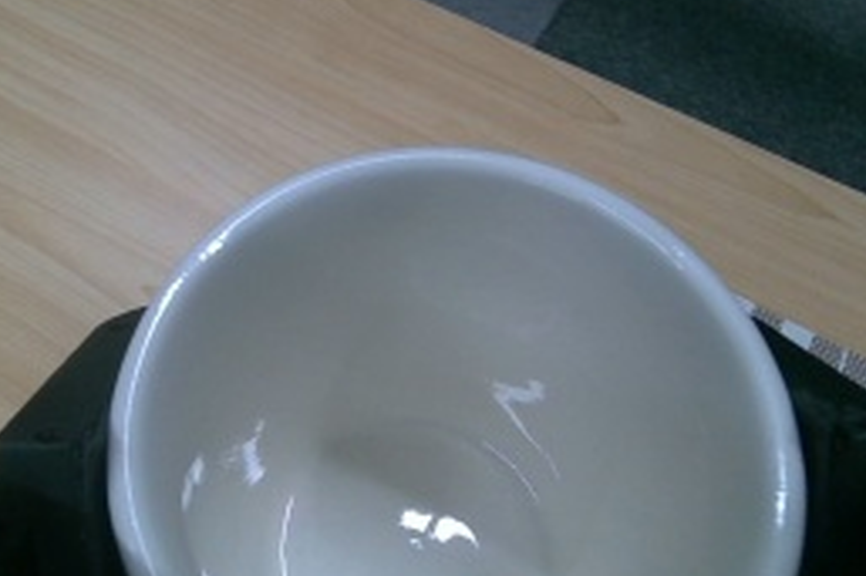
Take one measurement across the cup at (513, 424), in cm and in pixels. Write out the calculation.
Physical size ≈ 6.7 cm
Opposite edges: (112, 424), (793, 424)
Size in pixels = 793 - 112 = 681 px
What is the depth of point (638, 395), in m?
0.086
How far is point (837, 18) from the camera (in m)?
1.238
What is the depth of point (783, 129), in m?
1.137
